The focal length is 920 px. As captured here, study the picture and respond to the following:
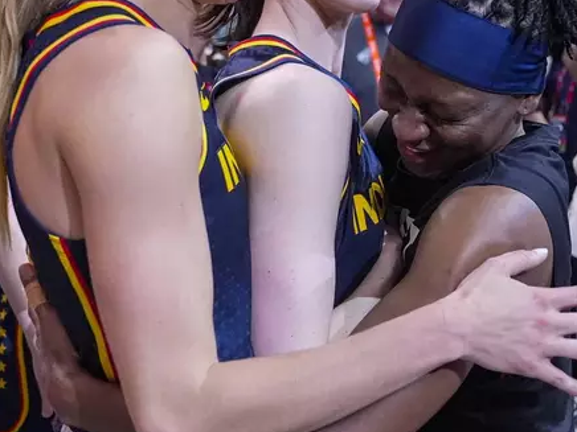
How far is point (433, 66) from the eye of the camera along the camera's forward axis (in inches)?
49.3

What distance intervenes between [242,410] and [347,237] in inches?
14.6

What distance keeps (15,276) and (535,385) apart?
1.05 meters

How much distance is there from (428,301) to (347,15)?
47 cm

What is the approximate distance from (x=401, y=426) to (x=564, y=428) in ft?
1.26

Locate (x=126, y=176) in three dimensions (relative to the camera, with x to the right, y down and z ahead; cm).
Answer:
(-16, -4, 91)

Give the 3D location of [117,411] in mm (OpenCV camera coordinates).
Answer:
(-205, 234, 1110)

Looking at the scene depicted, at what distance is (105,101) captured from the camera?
0.91m

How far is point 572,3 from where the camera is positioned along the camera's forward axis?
4.20 feet

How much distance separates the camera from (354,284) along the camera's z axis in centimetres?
129

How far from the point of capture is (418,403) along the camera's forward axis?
3.64ft

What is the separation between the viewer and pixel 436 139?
50.7 inches

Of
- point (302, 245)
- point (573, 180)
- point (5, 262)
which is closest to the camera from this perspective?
point (302, 245)

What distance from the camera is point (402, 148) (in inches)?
52.4

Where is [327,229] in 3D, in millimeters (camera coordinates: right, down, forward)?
(48, 16, 1131)

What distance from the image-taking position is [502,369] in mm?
1076

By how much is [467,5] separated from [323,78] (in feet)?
0.81

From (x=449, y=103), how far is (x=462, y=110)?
0.02 meters

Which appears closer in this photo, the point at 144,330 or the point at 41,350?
the point at 144,330

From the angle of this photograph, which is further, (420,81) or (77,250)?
(420,81)

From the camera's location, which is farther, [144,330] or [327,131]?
[327,131]

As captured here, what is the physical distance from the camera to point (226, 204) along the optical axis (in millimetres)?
1083

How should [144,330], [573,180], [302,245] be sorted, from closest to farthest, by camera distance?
[144,330], [302,245], [573,180]
